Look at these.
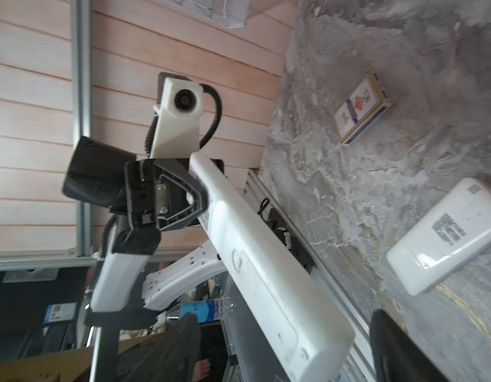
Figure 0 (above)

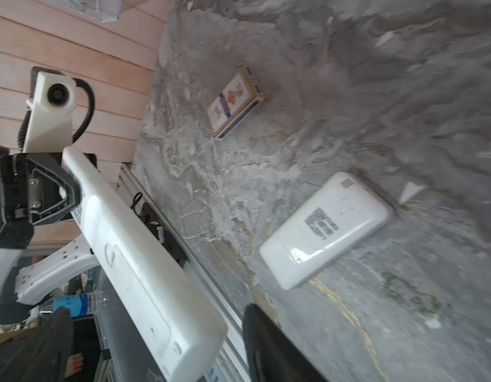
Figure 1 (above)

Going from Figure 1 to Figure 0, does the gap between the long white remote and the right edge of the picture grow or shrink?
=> Shrink.
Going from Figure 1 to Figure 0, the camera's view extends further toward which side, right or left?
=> Left.
